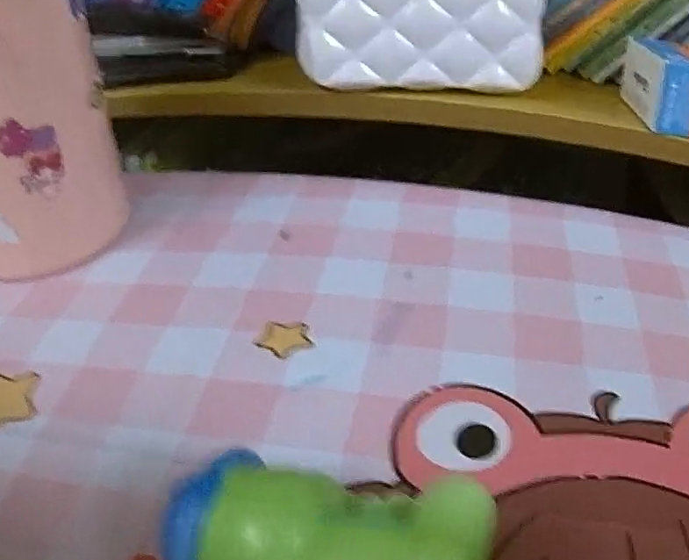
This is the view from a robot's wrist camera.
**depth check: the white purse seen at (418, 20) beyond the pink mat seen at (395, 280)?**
yep

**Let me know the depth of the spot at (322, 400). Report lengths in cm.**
21.0

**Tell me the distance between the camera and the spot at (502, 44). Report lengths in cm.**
31.0

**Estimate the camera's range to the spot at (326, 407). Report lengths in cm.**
20.7

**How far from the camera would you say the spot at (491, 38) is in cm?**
30.9

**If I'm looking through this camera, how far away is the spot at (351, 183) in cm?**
33.4

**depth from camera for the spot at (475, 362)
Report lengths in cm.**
22.3

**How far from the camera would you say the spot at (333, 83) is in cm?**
32.6

